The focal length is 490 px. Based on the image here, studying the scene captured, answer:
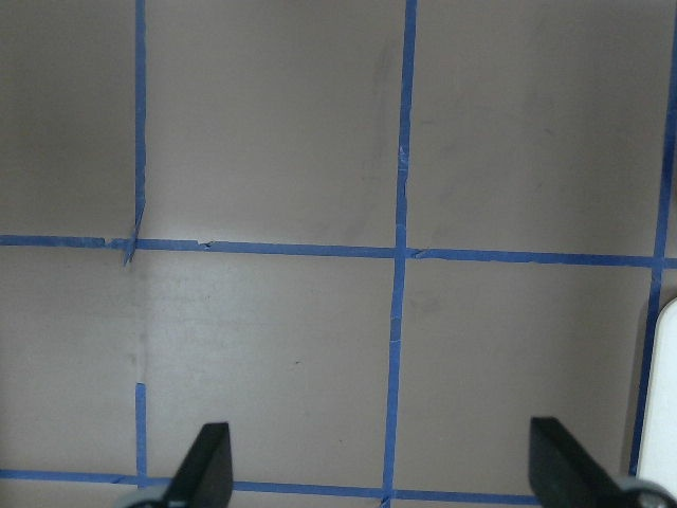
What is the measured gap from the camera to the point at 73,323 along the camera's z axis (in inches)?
18.48

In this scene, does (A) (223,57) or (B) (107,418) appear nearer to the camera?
(A) (223,57)

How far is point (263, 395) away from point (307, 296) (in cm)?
10.6

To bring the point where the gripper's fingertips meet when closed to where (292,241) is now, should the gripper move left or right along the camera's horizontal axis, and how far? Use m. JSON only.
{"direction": "left", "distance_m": 0.056}

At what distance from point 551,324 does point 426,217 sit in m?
0.155

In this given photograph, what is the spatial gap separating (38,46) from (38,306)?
239 mm

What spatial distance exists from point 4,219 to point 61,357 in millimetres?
141

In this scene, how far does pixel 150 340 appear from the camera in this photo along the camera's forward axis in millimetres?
470

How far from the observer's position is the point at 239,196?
45.2 cm

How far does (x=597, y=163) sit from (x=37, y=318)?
0.541 m

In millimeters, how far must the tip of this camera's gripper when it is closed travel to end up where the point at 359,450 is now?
346

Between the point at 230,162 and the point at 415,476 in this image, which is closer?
the point at 230,162

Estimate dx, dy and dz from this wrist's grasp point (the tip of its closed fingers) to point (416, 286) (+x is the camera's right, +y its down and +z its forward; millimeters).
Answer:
(59, -29, 298)

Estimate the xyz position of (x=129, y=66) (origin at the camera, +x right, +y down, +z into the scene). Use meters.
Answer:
(-0.188, -0.170, 0.439)

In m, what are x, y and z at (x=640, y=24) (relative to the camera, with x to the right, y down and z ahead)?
(0.261, -0.200, 0.423)

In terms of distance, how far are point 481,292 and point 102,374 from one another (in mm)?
372

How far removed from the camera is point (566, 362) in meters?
0.464

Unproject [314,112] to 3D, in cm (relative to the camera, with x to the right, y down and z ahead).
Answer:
(-2.3, -12.8, 44.0)

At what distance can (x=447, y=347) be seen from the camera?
0.465m

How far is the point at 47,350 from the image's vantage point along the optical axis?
1.552 ft

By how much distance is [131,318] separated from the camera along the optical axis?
468mm

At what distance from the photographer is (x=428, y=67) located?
1.420 feet

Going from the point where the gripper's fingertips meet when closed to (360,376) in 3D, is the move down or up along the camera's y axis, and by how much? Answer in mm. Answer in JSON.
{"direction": "down", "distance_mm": 58}

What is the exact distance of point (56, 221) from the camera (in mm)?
458
